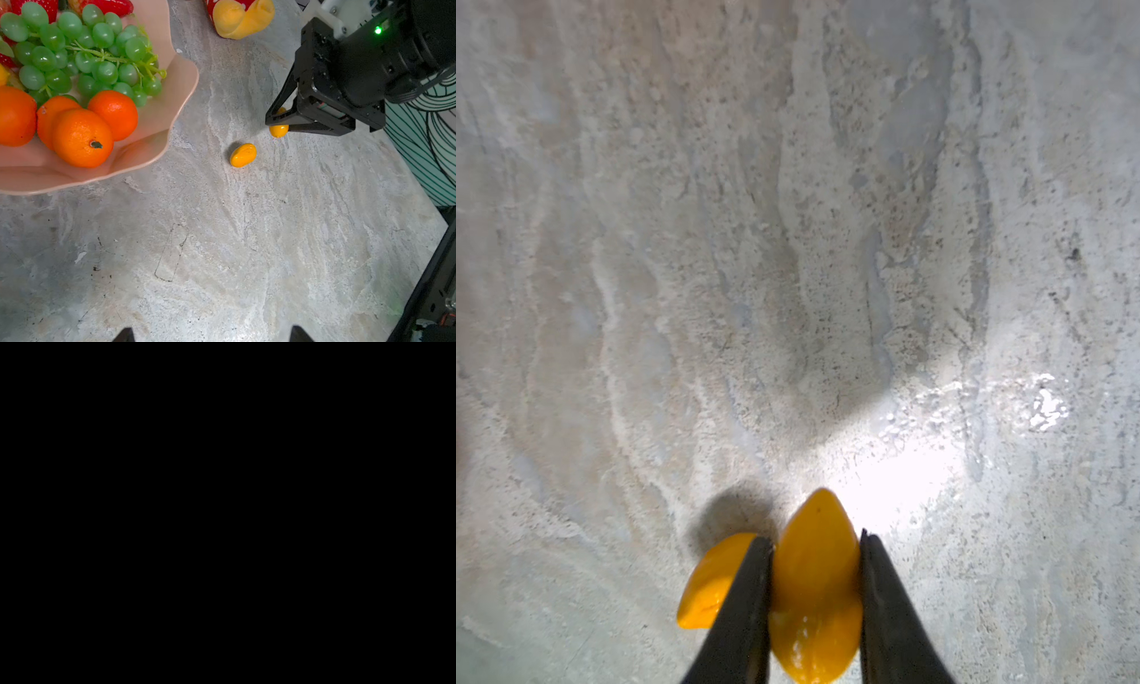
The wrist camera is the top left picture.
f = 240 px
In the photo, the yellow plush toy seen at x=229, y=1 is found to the right of the gripper.
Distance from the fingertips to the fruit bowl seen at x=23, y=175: 168 millimeters.
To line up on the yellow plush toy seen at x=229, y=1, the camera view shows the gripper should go up.
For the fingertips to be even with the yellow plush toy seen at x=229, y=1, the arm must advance 320 millimeters.
